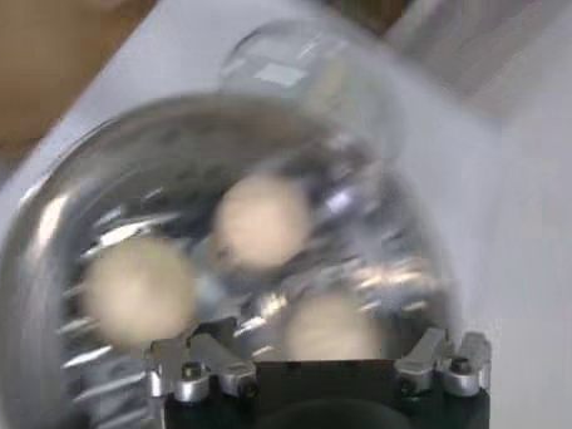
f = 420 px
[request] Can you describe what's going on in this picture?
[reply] A blurry view from above shows a shiny metal bowl or pan on a white surface, with a few pale, rounded objects inside it. A clear, see-through item sits beside it, and a dark gripper with metallic joints reaches in from the bottom edge. Something brown is visible in the upper left corner.
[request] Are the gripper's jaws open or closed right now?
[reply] The gripper's jaws look spread open.
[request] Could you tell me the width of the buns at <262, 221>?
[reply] 80 millimeters.
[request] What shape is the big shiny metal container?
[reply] Round
